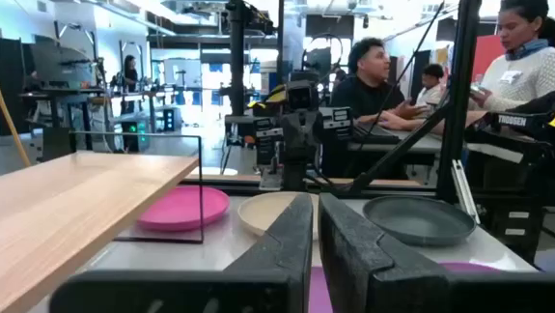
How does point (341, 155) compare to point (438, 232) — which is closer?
point (438, 232)

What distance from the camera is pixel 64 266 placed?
0.694 ft

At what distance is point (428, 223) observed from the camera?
0.59m

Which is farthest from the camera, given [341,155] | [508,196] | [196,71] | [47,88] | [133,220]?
[196,71]

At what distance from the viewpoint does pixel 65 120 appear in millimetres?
3440

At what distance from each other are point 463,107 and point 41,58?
385.8cm

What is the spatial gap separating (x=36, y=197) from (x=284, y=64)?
1.00 m

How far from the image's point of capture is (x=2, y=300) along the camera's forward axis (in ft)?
0.56

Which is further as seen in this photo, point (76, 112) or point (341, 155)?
point (76, 112)

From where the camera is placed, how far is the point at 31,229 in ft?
0.82

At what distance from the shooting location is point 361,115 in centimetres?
137.6

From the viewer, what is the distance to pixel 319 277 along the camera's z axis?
41.7 cm

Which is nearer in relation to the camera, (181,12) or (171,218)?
(171,218)

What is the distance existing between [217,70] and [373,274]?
4559 millimetres

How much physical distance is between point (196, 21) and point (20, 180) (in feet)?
15.14

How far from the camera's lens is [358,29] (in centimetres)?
452.2

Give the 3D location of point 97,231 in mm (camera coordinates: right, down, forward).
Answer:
(-144, 60, 252)

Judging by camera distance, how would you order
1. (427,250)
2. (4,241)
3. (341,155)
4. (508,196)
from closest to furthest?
(4,241), (427,250), (508,196), (341,155)

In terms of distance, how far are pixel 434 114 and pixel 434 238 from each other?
33.6cm

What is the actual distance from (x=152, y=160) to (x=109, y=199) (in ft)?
0.50

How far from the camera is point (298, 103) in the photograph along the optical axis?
0.59 m

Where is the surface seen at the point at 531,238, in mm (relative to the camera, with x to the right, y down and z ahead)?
(590, 190, 700)

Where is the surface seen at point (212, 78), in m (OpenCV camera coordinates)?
(-0.898, -1.084, 4.382)
